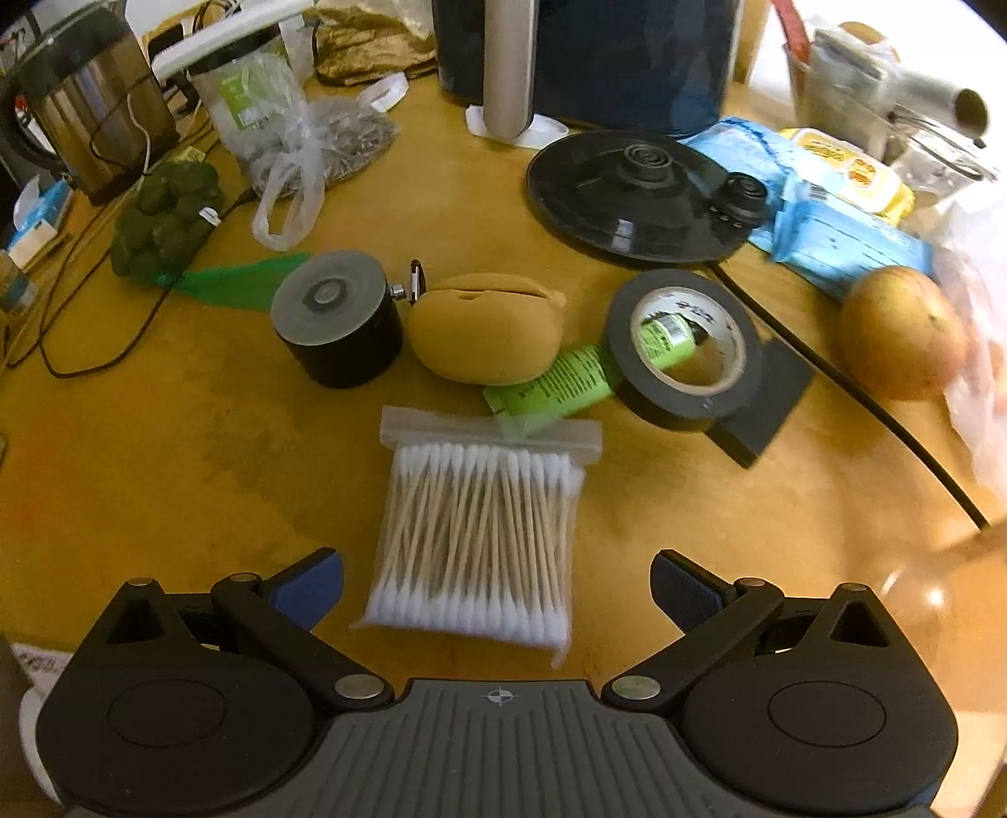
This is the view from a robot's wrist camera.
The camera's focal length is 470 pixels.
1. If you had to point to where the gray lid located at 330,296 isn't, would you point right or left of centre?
right
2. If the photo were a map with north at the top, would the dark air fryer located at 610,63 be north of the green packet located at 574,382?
yes
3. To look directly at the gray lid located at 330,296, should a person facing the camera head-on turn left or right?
right
